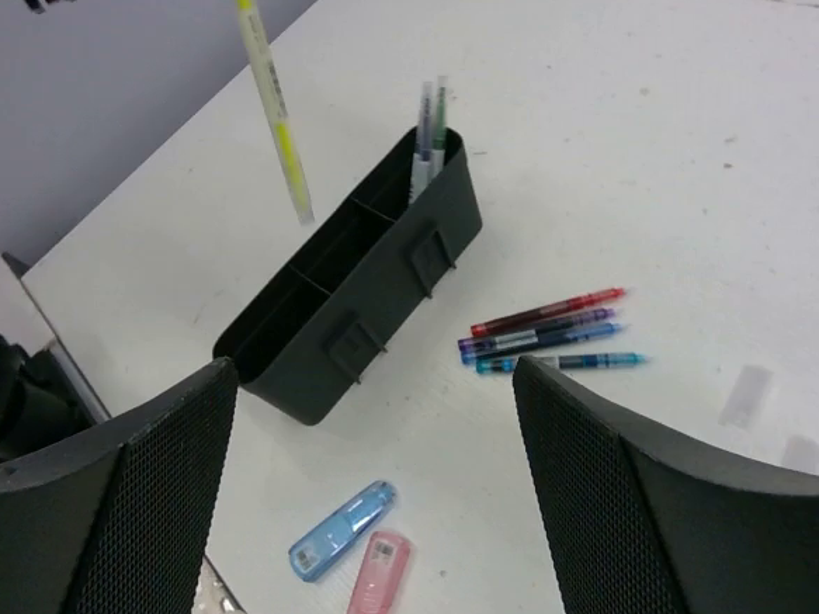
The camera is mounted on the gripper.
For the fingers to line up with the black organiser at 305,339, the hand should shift 4.9 centimeters to the left.
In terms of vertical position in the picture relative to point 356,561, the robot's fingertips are further up.
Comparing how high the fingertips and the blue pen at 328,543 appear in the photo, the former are higher.
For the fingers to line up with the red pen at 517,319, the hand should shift 10.5 centimeters to the right.
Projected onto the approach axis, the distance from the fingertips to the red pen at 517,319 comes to 17.1 centimeters.
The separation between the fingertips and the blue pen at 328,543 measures 27.5 centimeters.
